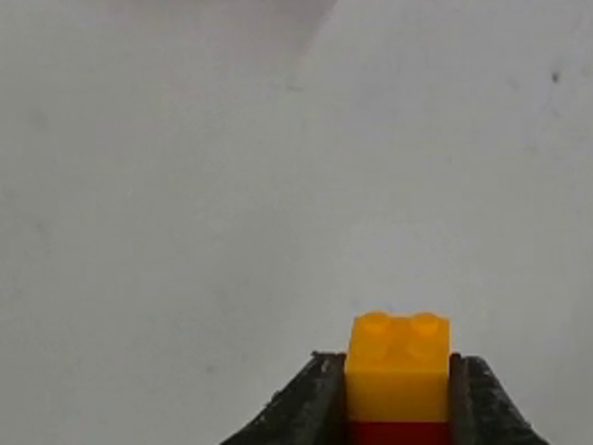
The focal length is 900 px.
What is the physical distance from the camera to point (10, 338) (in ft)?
0.985

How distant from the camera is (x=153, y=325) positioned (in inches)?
11.22

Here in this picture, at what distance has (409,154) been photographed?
10.00 inches

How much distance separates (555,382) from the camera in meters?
0.251

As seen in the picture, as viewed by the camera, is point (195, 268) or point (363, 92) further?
point (195, 268)

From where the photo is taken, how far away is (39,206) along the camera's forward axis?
0.290 m

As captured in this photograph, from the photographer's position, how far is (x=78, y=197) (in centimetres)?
28.6

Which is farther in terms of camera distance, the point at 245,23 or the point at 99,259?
the point at 99,259

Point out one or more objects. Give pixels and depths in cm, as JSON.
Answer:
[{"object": "orange brick", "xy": [397, 363], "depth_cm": 13.1}]

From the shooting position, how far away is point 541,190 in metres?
0.245

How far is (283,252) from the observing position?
26.9 cm

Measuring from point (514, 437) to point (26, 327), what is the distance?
0.227m

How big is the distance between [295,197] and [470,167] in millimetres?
52

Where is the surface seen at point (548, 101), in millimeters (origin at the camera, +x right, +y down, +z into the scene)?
(69, -33, 241)

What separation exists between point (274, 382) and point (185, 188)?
0.064 meters

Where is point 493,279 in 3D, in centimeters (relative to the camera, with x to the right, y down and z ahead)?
(5.7, 1.6, 25.2)

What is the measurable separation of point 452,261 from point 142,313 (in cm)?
9.9
